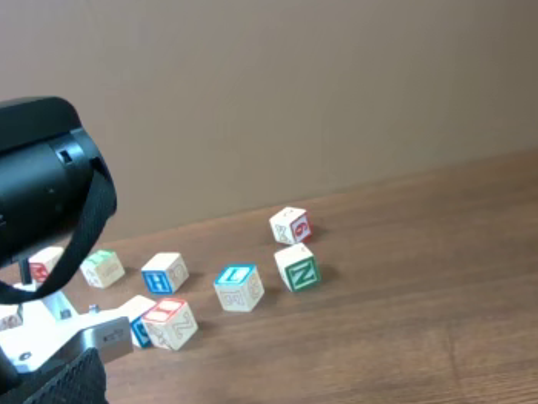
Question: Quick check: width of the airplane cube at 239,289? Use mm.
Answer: Approx. 38 millimetres.

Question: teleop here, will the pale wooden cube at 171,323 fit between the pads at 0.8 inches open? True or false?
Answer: False.

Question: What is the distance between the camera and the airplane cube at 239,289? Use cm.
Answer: Approx. 43.6 centimetres.

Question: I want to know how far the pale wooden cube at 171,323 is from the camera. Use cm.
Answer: Approx. 41.1 centimetres.

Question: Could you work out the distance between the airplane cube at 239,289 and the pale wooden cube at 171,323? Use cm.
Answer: Approx. 6.1 centimetres.

